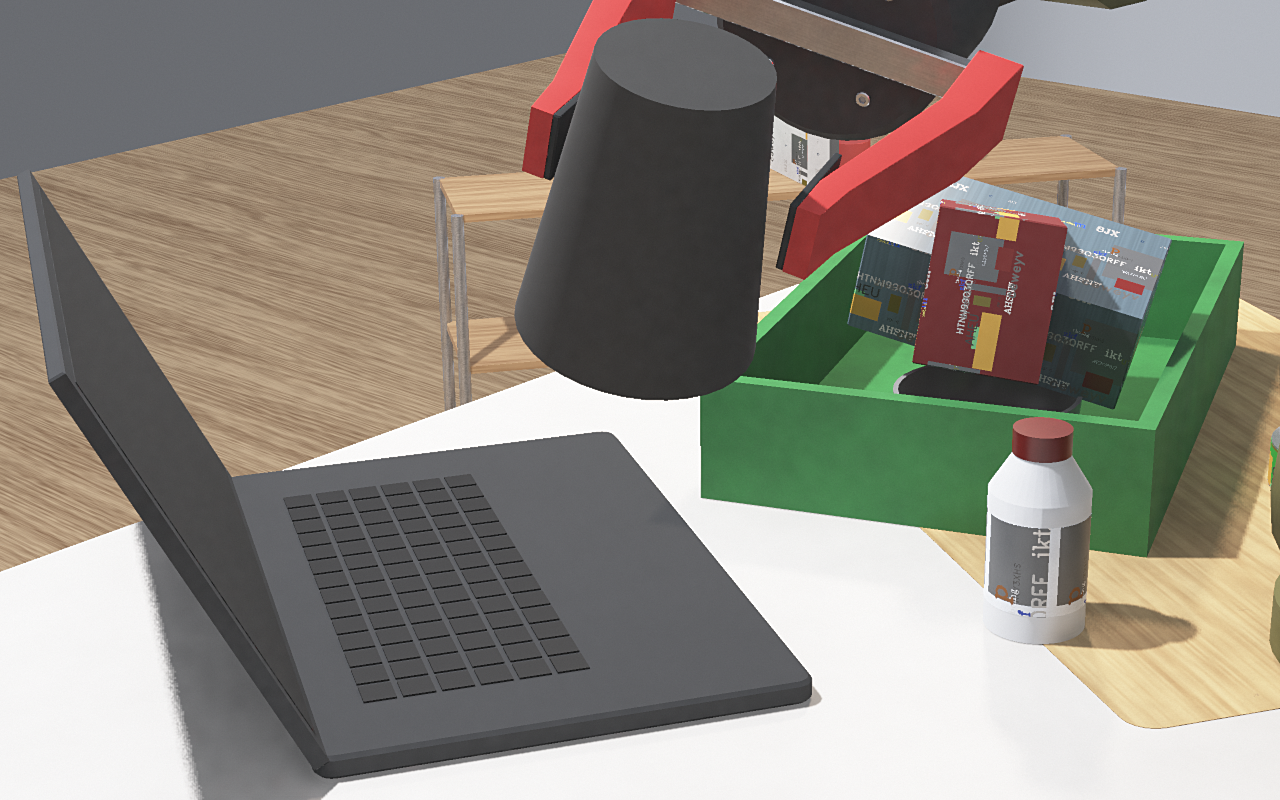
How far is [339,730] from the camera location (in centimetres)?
102.5

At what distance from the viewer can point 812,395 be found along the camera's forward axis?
1259 millimetres

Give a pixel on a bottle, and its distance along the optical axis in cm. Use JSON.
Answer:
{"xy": [1037, 537], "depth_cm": 110.1}

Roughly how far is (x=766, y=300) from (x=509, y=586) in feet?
1.807

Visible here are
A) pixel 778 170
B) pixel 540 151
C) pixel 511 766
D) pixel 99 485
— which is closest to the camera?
pixel 540 151

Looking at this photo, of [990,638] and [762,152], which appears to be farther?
[990,638]

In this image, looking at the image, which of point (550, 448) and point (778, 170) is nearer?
point (550, 448)

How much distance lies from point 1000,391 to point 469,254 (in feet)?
12.335

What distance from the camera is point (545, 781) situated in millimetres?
1002

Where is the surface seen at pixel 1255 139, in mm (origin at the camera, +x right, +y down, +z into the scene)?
(1656, -701, 5971)

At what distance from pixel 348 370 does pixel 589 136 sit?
379.9 cm

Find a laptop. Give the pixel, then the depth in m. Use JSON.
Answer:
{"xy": [415, 566], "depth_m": 1.193}

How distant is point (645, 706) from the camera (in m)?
1.043

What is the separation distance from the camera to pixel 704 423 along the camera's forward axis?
1.290 m

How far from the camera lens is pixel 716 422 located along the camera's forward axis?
4.222 ft

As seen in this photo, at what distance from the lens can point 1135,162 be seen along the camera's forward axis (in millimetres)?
5760

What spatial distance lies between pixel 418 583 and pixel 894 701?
26.6cm

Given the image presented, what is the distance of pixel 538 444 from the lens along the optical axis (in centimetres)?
136.1

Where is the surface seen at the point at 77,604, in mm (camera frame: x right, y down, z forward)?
(-300, 109, 1185)
